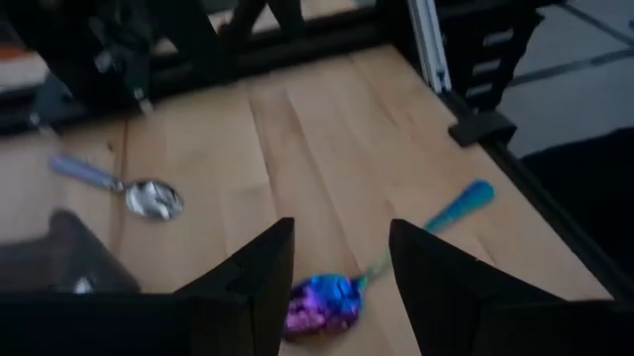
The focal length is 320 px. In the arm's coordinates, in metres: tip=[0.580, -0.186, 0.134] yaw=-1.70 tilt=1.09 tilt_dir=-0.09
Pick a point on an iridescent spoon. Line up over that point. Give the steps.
Iridescent spoon: pixel (327, 296)
Spot straight below the gripper: (352, 344)
Error right in the image ≈ -0.014 m
Error up in the image ≈ 0.022 m
Image right, in the arm's axes = (cos(yaw), sin(yaw)) = (cos(-1.70), sin(-1.70)) = (-0.129, -0.992)
Image up, in the arm's axes = (-sin(yaw), cos(yaw)) = (0.992, -0.129)
Move = error right * image right + error up * image up = -0.014 * (-0.129, -0.992) + 0.022 * (0.992, -0.129) = (0.024, 0.011) m
Target = tip + move = (0.580, -0.186) + (0.024, 0.011) = (0.604, -0.175) m
Length of the move = sqrt(0.024^2 + 0.011^2) = 0.026 m
Already lined up (within 0.02 m)? 0.026 >= 0.02, so no
